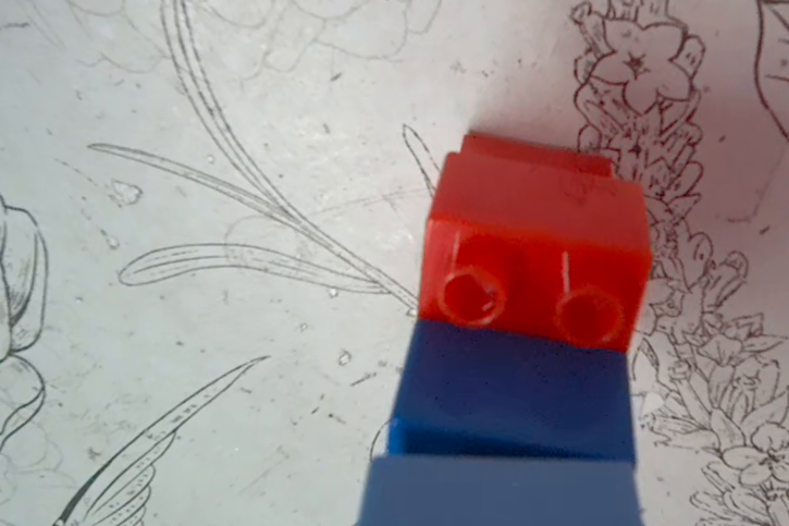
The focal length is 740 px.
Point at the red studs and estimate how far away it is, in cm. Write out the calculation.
Position in the image: (535, 247)
Opposite edges: (428, 223), (650, 264)
Size in the image = √((650 - 428)² + (264 - 223)²) = 226 px
Actual size ≈ 3.2 cm
Distance from the camera = focal length · actual size / size in the image = 740 · 3.2 / 226 = 10.5 cm
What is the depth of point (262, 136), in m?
0.162
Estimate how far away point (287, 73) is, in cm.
15.6
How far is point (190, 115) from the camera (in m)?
0.161
